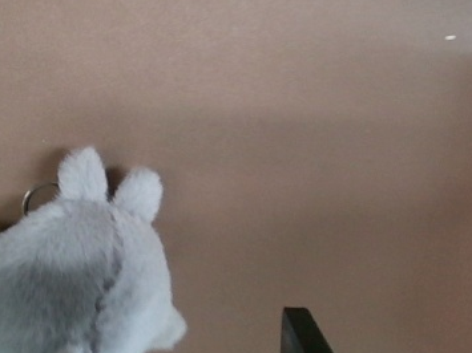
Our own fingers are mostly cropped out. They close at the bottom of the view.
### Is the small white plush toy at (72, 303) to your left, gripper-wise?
Yep

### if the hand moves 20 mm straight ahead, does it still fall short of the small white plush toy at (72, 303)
Yep

